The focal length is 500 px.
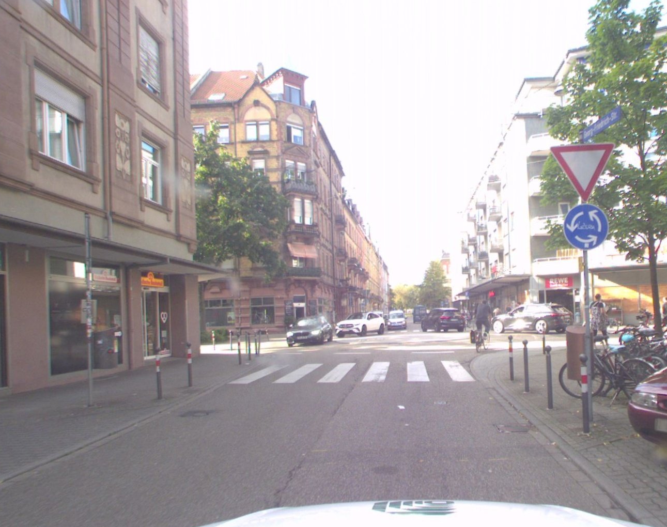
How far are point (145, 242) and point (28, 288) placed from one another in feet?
17.0

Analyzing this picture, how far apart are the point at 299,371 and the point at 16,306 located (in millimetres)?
6069

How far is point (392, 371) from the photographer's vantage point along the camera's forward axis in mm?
12319

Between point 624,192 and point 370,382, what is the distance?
9.23 m

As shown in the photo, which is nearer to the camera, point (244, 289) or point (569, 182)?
point (569, 182)

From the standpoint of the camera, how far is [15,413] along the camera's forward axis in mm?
8479

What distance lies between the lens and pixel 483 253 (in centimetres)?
4864

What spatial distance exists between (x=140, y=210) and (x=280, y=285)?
989 inches

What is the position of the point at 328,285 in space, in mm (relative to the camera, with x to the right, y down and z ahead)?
(-124, 2215, 49672)

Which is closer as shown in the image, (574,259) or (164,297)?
(164,297)

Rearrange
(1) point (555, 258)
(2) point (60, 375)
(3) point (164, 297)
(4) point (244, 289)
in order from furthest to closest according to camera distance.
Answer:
1. (4) point (244, 289)
2. (1) point (555, 258)
3. (3) point (164, 297)
4. (2) point (60, 375)

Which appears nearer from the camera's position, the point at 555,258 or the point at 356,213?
the point at 555,258

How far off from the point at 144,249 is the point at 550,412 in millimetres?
13379

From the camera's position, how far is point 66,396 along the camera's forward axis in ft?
33.6

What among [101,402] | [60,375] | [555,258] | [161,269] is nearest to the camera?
[101,402]

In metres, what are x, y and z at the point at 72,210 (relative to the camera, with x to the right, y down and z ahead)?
(-6.11, -1.18, 13.28)

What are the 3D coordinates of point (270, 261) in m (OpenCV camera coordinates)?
(-4.10, -0.05, 36.26)

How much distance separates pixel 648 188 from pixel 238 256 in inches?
1139

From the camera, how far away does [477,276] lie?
191ft

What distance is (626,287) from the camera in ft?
94.5

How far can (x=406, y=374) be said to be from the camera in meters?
11.6

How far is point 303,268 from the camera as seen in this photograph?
41373 millimetres

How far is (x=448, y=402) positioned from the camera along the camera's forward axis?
8.12 m
